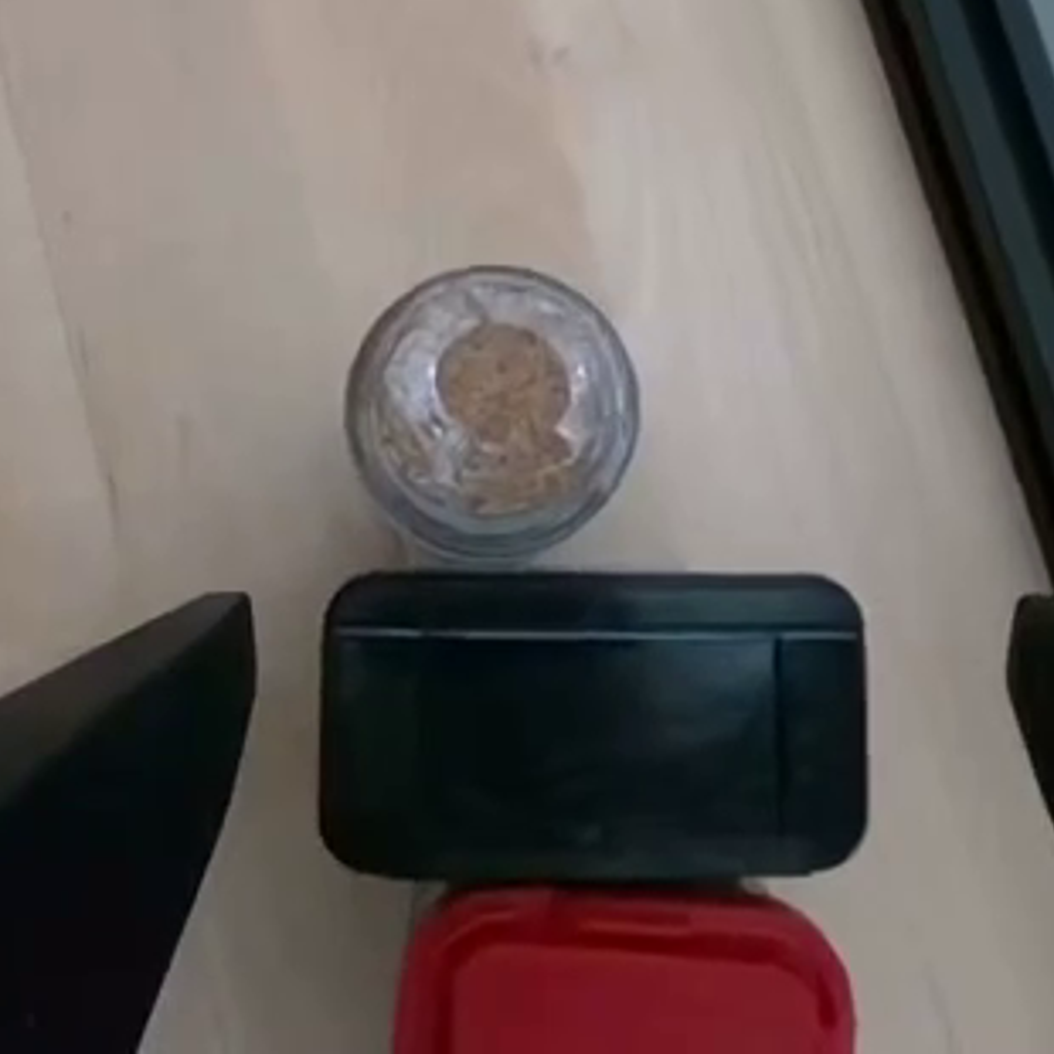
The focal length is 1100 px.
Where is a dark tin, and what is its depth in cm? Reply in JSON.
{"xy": [593, 722], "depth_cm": 11.4}
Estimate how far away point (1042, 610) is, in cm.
10.2
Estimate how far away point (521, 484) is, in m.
0.139
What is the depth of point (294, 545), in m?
0.194
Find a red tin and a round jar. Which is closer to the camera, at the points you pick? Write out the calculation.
Red tin: at (620, 974), depth: about 11.2 cm
Round jar: at (494, 413), depth: about 13.9 cm
Compare the depths: 11.2 < 13.9
Answer: red tin
